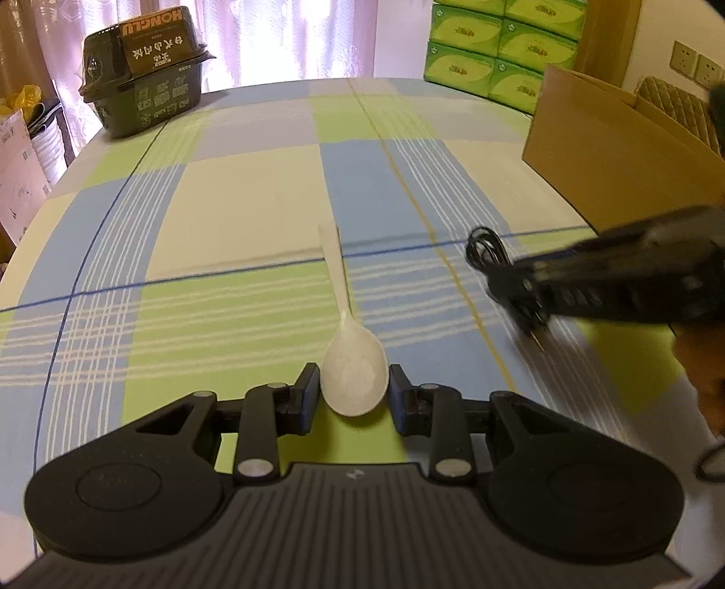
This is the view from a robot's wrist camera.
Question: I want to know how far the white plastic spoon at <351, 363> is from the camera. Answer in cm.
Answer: 15.9

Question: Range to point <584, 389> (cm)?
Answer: 16.5

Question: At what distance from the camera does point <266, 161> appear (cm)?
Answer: 31.0

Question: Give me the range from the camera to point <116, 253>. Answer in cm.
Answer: 22.2

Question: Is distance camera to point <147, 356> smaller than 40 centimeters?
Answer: Yes

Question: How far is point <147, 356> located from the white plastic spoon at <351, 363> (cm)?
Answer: 12.1

